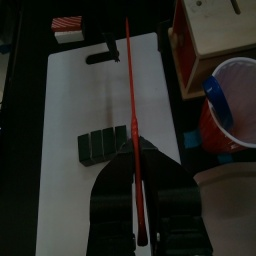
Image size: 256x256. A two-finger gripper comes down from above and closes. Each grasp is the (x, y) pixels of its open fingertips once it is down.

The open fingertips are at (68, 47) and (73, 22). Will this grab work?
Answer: Yes

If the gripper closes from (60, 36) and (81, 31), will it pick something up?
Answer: No

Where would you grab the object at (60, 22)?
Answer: [[54, 41], [88, 27]]

